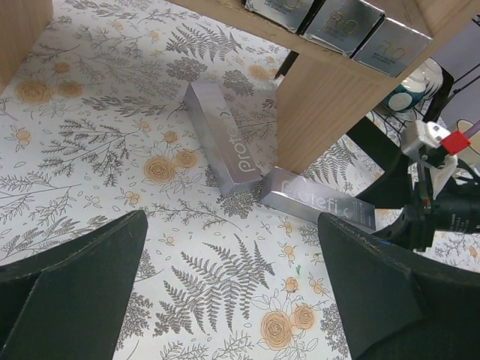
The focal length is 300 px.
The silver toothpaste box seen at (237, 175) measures 5.5 cm across.
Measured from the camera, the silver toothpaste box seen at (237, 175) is 37.0 cm away.
